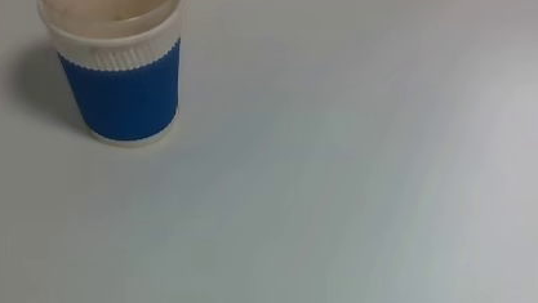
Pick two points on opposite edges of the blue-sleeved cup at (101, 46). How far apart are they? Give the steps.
True size ≈ 6.6 cm
Edge pixels: (54, 46), (179, 46)
Size in the image = 179 - 54 = 125 px
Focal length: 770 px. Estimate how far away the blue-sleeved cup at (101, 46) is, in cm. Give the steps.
Distance from the camera = focal length * true size / size in the image = 770 * 6.6 / 125 = 40.7 cm
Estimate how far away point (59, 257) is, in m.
0.409
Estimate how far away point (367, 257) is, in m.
0.415
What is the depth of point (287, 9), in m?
0.548
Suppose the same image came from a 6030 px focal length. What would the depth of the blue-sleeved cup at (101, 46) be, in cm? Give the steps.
Distance from the camera = focal length * true size / size in the image = 6030 * 6.6 / 125 = 318.4 cm
